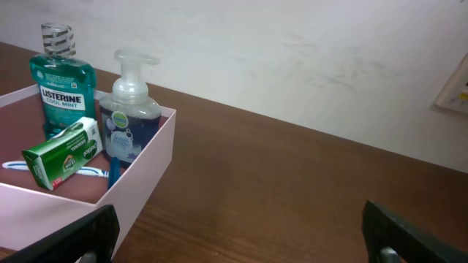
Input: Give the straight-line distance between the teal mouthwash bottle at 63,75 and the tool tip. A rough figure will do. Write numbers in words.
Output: Thirty-one centimetres
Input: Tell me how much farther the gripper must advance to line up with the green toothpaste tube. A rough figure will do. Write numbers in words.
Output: Seventeen centimetres
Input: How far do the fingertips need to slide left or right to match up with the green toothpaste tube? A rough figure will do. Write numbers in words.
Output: Twenty-one centimetres to the left
